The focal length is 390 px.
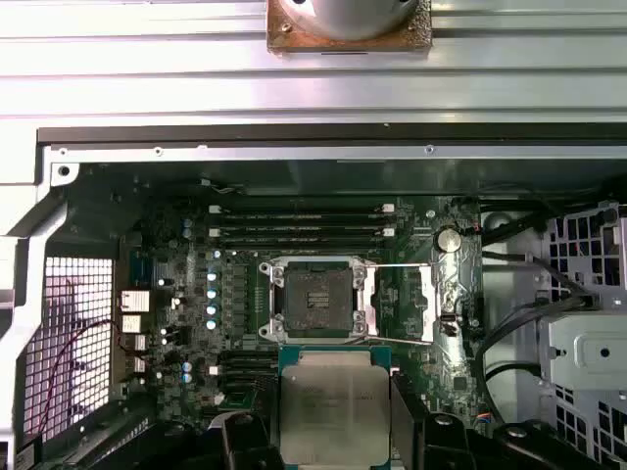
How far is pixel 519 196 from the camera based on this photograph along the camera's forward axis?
0.35 metres

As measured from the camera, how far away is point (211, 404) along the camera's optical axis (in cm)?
33.2

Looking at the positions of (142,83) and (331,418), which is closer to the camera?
(331,418)

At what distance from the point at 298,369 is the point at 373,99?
11.40 inches

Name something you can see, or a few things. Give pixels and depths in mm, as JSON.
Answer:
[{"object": "open socket", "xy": [315, 299], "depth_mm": 335}, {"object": "chip", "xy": [333, 406], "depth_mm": 153}]

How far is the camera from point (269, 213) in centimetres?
34.2

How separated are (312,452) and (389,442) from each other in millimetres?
31

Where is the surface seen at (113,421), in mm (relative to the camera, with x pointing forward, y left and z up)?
(290, 150, -138)

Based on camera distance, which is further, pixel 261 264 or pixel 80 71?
pixel 80 71

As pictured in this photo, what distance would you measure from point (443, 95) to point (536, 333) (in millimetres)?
234

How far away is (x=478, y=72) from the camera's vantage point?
0.37m

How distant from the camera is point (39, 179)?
0.20m

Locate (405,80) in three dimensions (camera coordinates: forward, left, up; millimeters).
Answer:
(369, -89, 151)

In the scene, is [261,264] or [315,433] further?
[261,264]

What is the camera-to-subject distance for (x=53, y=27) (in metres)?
0.37

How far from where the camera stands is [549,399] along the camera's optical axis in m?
0.34

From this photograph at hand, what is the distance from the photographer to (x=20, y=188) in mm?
200

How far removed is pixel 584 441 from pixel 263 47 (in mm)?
434
